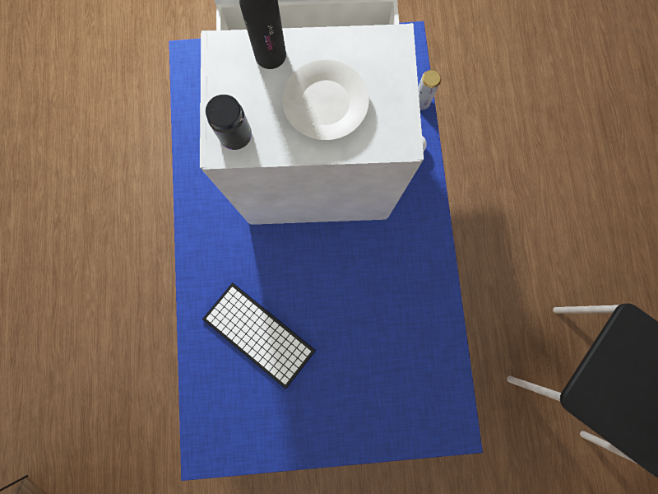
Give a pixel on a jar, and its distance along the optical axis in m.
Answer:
[229, 121], 0.667 m

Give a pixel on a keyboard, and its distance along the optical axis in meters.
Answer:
(259, 335), 1.151 meters

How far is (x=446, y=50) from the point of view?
2113 millimetres

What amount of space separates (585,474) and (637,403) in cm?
60.2

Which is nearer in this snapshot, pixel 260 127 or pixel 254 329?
pixel 260 127

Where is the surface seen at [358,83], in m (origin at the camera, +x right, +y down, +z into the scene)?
(0.053, -0.299, 0.766)

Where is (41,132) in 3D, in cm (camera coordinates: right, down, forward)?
(-140.4, -56.0, 204.2)

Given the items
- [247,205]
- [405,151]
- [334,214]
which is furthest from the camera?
[334,214]

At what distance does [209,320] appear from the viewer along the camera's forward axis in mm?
1154

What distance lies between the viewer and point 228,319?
45.58 inches

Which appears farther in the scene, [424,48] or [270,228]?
[424,48]

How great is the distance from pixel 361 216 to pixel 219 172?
0.49 meters

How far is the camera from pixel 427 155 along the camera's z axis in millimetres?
1249

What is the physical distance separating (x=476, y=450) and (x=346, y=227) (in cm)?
69.7

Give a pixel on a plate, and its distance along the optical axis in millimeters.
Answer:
(325, 99), 771 millimeters

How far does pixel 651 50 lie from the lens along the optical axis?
2.11 m

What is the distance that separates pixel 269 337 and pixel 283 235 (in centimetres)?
29.0

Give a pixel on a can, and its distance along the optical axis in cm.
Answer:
[428, 88], 115.0 cm

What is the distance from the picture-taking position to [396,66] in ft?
2.58

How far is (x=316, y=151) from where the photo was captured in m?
0.76

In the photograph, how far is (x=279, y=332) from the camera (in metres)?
1.15
